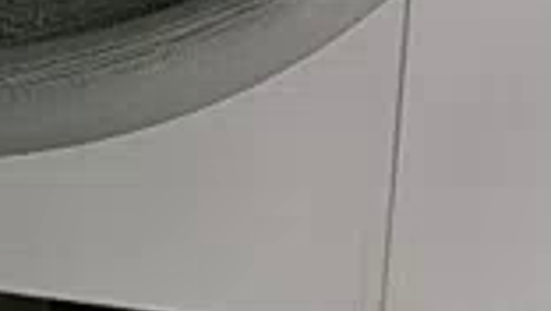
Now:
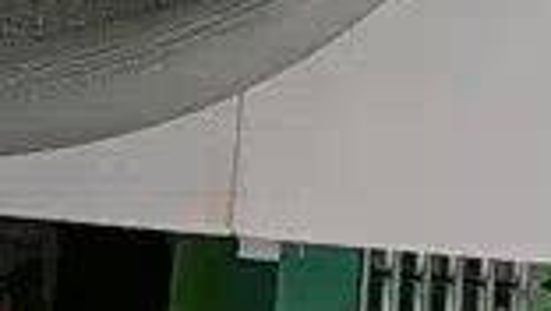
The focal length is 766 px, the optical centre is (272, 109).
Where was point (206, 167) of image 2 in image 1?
[355, 271]
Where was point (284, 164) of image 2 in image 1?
[432, 270]
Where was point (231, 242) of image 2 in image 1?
out of view
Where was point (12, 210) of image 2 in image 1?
[153, 305]
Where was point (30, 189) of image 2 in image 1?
[172, 285]
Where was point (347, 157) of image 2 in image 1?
[494, 266]
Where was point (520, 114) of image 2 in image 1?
out of view
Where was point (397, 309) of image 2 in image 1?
out of view
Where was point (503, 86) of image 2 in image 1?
out of view
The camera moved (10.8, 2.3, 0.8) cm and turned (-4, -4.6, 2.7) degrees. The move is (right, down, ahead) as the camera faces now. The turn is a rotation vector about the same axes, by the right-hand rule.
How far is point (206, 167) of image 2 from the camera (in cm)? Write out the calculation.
In image 1: (355, 271)
Lens distortion: small
With the camera's turn undone = (355, 271) rotated by (4, 4.6, -2.7) degrees = (423, 212)
Parallax in x = 423 - 206 = 217 px
Pixels from centre = 423 - 272 = 151 px
Depth = (focal length * move right - pixels from centre * move ahead) / parallax = (766 * 10.8 - 151 * 0.8) / 217 = (8272.8 - 120.8) / 217 = 8152 / 217 = 37.6 cm
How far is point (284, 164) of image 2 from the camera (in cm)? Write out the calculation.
In image 1: (432, 270)
Lens distortion: small
With the camera's turn undone = (432, 270) rotated by (4, 4.6, -2.7) degrees = (501, 208)
Parallax in x = 501 - 284 = 217 px
Pixels from centre = 501 - 272 = 229 px
Depth = (focal length * move right - pixels from centre * move ahead) / parallax = (766 * 10.8 - 229 * 0.8) / 217 = (8272.8 - 183.2) / 217 = 8089.6 / 217 = 37.3 cm
